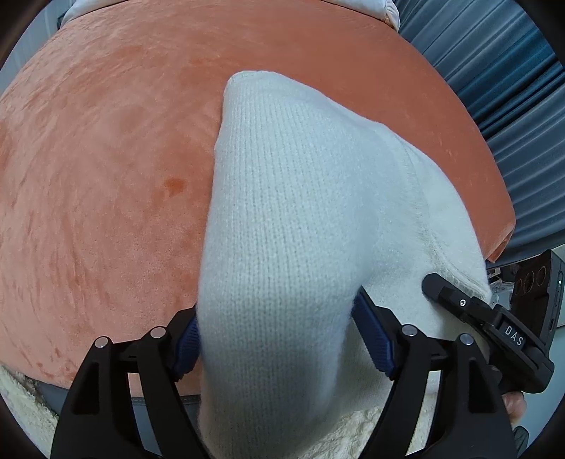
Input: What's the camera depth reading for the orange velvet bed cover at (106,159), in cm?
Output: The orange velvet bed cover at (106,159) has a depth from the camera of 14 centimetres.
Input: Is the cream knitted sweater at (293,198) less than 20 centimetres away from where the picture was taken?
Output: yes
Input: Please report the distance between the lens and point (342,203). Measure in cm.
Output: The camera sees point (342,203) at a depth of 11 centimetres.
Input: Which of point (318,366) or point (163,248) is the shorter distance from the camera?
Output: For point (318,366) versus point (163,248), closer to the camera is point (318,366).
